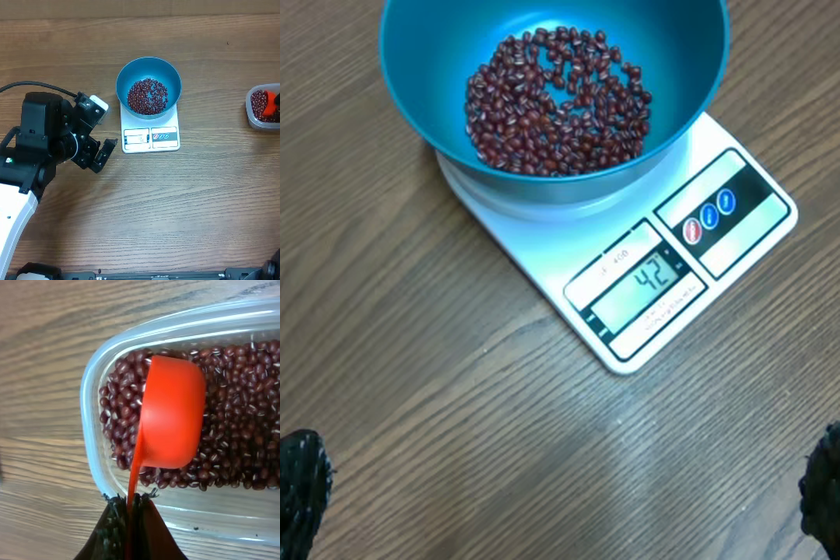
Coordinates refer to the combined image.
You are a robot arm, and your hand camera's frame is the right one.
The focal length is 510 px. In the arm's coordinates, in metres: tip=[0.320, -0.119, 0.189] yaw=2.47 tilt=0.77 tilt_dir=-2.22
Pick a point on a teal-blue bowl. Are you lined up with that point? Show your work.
Teal-blue bowl: pixel (700, 62)
Going straight down, the gripper lands at: (581, 451)
Offset right in the image ~ 0.061 m
Offset up in the image ~ 0.187 m
Image right, in the arm's axes = (cos(yaw), sin(yaw)) = (cos(2.47), sin(2.47)) = (-0.783, 0.622)
Image up, in the arm's axes = (-sin(yaw), cos(yaw)) = (-0.622, -0.783)
Move = offset right * image right + offset up * image up = 0.061 * (-0.783, 0.622) + 0.187 * (-0.622, -0.783) = (-0.164, -0.108) m
Goal = tip + move = (0.320, -0.119) + (-0.164, -0.108) = (0.156, -0.227) m
Distance to move = sqrt((-0.164)**2 + (-0.108)**2) = 0.196 m
Lined up (within 0.02 m)? 0.196 >= 0.02, so no
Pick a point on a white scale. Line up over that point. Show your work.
White scale: pixel (541, 234)
Going straight down, the gripper lands at: (581, 451)
Offset right in the image ~ -0.023 m
Offset up in the image ~ 0.119 m
Image right, in the arm's axes = (cos(yaw), sin(yaw)) = (cos(2.47), sin(2.47)) = (-0.783, 0.622)
Image up, in the arm's axes = (-sin(yaw), cos(yaw)) = (-0.622, -0.783)
Move = offset right * image right + offset up * image up = -0.023 * (-0.783, 0.622) + 0.119 * (-0.622, -0.783) = (-0.056, -0.107) m
Goal = tip + move = (0.320, -0.119) + (-0.056, -0.107) = (0.264, -0.226) m
Distance to move = sqrt((-0.056)**2 + (-0.107)**2) = 0.121 m
Lined up already (within 0.02 m)? 0.121 >= 0.02, so no
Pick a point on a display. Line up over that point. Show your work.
Display: pixel (655, 279)
Going straight down, the gripper lands at: (581, 451)
Offset right in the image ~ 0.042 m
Offset up in the image ~ 0.095 m
Image right, in the arm's axes = (cos(yaw), sin(yaw)) = (cos(2.47), sin(2.47)) = (-0.783, 0.622)
Image up, in the arm's axes = (-sin(yaw), cos(yaw)) = (-0.622, -0.783)
Move = offset right * image right + offset up * image up = 0.042 * (-0.783, 0.622) + 0.095 * (-0.622, -0.783) = (-0.092, -0.048) m
Goal = tip + move = (0.320, -0.119) + (-0.092, -0.048) = (0.228, -0.167) m
Distance to move = sqrt((-0.092)**2 + (-0.048)**2) = 0.104 m
Lined up already (within 0.02 m)? 0.104 >= 0.02, so no
